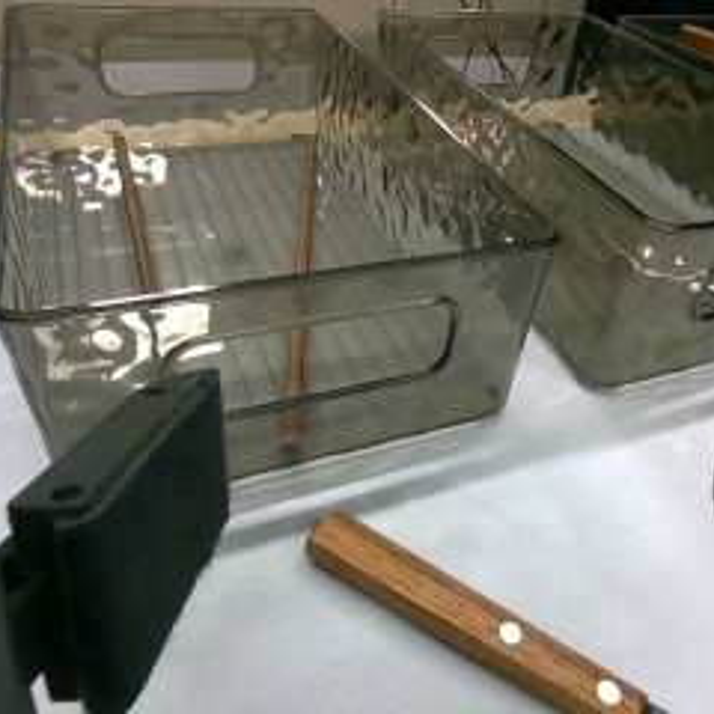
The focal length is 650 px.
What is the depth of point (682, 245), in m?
0.217
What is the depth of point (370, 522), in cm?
20.2
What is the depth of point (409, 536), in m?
0.199
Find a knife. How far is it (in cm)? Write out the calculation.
Position in the image: (468, 617)
Edge pixels: (467, 657), (497, 606)
Size in the image = √((497 − 467)² + (657 − 606)²) = 59 px
Actual size ≈ 1.5 cm
Depth = focal length × actual size / size in the image = 650 × 1.5 / 59 = 16.5 cm
